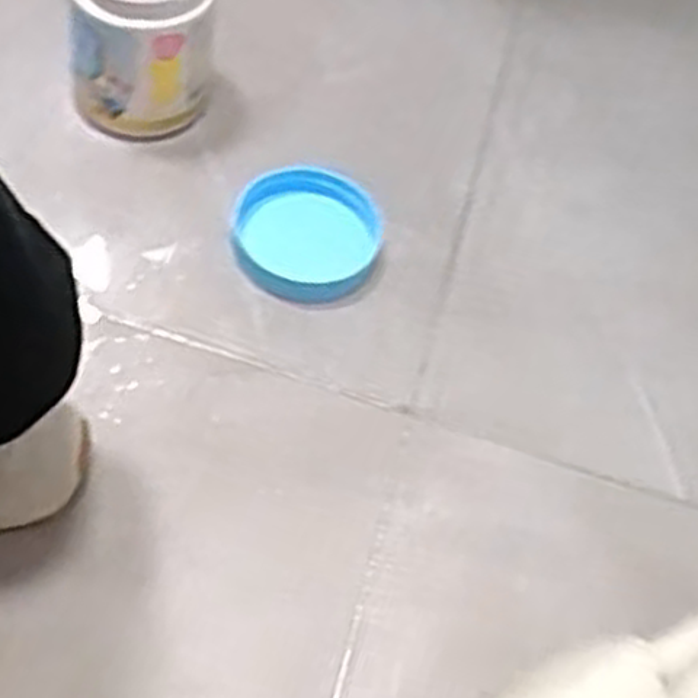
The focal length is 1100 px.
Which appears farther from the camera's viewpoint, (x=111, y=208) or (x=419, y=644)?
(x=111, y=208)

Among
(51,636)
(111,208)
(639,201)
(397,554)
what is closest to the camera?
(51,636)

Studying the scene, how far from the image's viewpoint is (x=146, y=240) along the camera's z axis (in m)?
0.687

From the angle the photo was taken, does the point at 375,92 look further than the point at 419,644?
Yes

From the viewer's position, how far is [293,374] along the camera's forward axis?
2.199 ft

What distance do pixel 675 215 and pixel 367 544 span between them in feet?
1.053

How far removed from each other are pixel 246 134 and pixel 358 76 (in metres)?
0.106

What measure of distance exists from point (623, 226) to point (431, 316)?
0.159 metres

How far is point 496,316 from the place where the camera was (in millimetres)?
711

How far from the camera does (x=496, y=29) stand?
831mm

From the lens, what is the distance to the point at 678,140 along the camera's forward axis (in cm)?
78.8

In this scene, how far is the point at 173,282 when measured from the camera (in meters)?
0.681

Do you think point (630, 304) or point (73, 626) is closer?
point (73, 626)

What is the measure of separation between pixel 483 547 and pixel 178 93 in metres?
0.346

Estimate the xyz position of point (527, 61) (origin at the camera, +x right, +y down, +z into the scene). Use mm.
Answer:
(129, -210, 822)

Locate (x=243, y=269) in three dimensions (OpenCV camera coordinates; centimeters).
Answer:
(-6.6, -5.0, 68.8)

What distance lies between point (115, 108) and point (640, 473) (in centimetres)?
40.0

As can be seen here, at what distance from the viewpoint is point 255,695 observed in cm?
56.5

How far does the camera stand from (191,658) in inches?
22.36

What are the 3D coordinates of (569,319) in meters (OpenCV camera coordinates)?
(0.140, -0.019, 0.726)

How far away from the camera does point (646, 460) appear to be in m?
0.669

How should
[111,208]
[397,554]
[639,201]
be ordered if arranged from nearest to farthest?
[397,554]
[111,208]
[639,201]

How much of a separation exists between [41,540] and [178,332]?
6.10 inches
